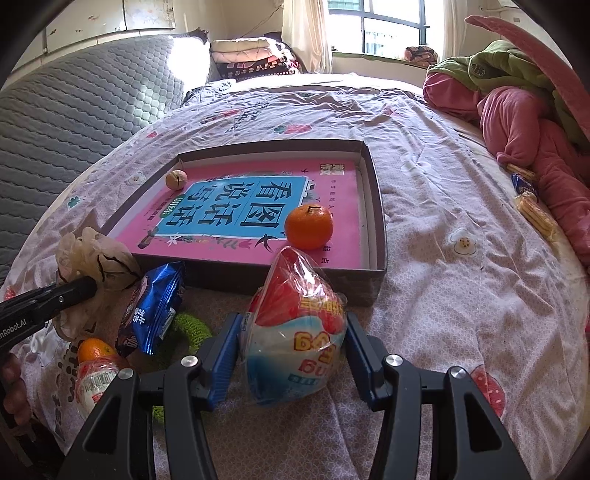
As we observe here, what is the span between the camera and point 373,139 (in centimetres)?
34.2

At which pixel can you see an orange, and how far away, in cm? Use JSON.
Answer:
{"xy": [308, 226], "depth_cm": 16.0}

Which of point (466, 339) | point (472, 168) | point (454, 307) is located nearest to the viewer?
point (466, 339)

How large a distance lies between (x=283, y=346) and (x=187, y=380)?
3.8cm

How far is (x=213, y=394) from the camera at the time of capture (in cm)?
6.4

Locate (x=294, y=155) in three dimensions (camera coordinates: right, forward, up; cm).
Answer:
(0.2, 29.3, 14.4)

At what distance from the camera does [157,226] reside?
0.231 metres

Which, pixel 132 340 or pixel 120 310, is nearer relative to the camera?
pixel 132 340

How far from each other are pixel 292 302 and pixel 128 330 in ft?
0.339

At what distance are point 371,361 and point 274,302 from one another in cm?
4.5

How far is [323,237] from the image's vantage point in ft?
0.529

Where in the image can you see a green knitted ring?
(191,329)

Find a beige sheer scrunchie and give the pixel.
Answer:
(92, 259)

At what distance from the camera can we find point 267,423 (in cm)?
10.5

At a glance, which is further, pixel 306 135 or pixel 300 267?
pixel 306 135

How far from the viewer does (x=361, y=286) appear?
0.432ft

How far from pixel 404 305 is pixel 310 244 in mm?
79

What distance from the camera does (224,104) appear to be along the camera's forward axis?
618mm

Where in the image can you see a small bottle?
(93, 384)

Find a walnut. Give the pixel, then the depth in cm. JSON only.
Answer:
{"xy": [176, 179], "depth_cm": 26.7}

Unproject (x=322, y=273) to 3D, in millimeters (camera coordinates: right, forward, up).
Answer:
(16, 126, -8)

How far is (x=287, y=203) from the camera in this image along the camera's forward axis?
0.742 ft

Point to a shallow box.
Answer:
[376,207]
